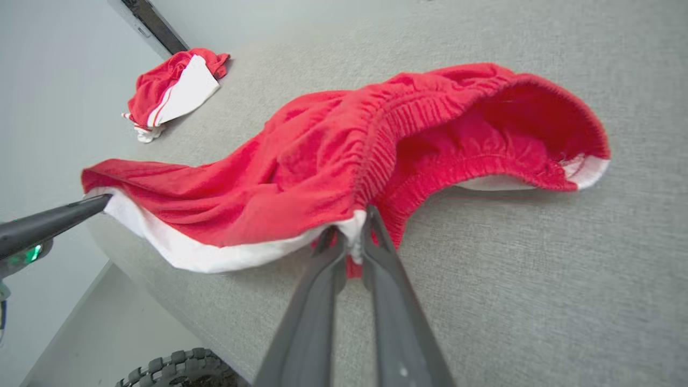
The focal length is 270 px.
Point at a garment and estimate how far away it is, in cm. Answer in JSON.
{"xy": [476, 127], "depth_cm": 14.5}
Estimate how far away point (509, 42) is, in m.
0.237
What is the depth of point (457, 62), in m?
0.248
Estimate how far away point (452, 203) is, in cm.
17.8
